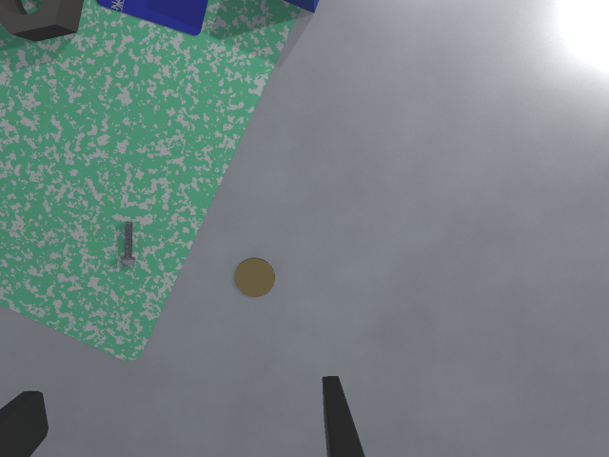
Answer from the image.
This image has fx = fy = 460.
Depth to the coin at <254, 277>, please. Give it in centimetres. 25.9
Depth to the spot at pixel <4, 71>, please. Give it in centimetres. 23.9
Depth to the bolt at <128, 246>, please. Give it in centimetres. 25.3
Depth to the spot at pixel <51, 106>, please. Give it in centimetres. 24.2
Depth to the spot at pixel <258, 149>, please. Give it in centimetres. 24.5
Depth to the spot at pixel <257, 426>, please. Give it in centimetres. 28.3
